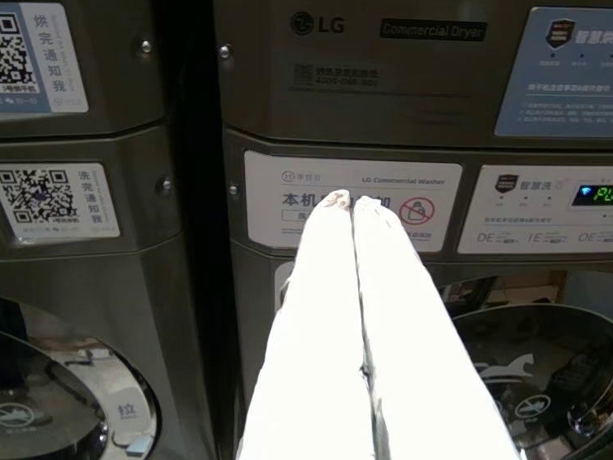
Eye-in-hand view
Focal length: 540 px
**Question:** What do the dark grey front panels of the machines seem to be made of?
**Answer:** They seem to be made of dark painted or coated metal.

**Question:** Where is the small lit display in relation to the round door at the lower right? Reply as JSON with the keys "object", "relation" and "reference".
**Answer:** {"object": "small lit display", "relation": "above", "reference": "round door at the lower right"}

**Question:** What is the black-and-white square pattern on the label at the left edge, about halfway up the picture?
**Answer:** A QR code

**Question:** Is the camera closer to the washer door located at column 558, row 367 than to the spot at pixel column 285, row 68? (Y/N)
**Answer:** N

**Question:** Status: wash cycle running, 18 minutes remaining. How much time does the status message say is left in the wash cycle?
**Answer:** 18 minutes

